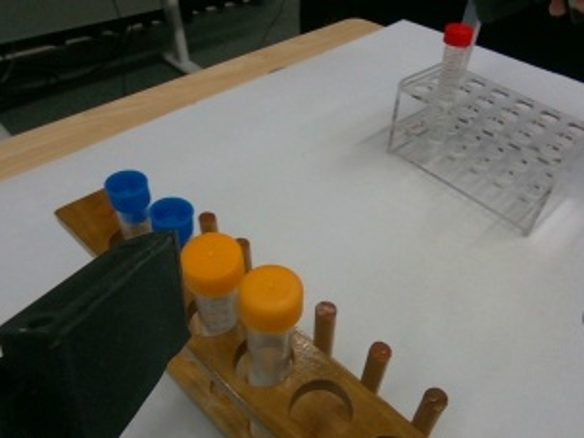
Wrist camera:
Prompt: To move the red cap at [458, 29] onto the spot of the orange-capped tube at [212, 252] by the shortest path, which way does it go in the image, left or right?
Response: Left.

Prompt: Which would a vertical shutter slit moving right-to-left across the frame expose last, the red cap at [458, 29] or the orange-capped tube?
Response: The orange-capped tube.

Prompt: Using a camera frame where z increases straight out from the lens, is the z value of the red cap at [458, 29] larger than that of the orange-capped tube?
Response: Yes.

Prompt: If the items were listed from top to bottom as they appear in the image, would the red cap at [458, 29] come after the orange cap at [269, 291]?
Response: No.

